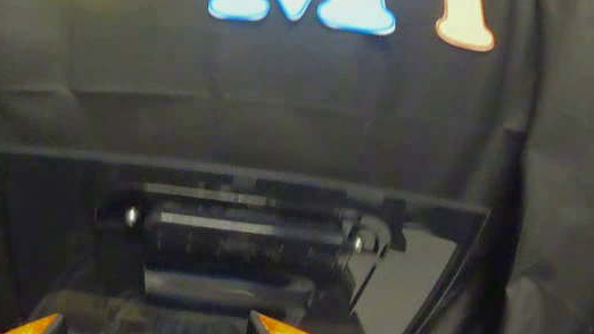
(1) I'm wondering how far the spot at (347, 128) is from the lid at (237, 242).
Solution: ~55.0 centimetres.
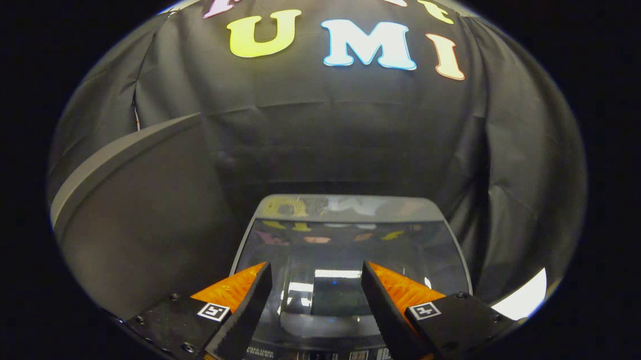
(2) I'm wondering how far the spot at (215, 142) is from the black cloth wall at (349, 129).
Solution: ~56.0 centimetres.
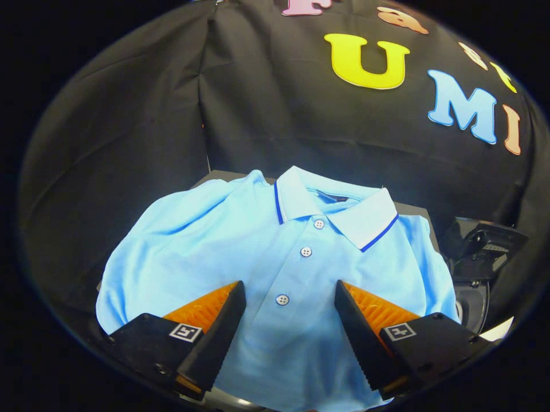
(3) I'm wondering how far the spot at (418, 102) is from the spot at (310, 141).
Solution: ~49.2 centimetres.
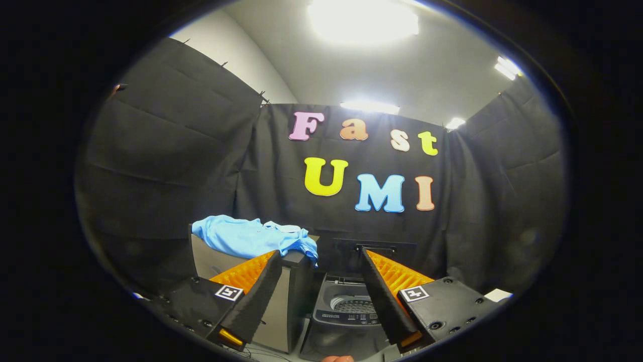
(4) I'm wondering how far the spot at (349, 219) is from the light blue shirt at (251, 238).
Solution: ~82.2 centimetres.
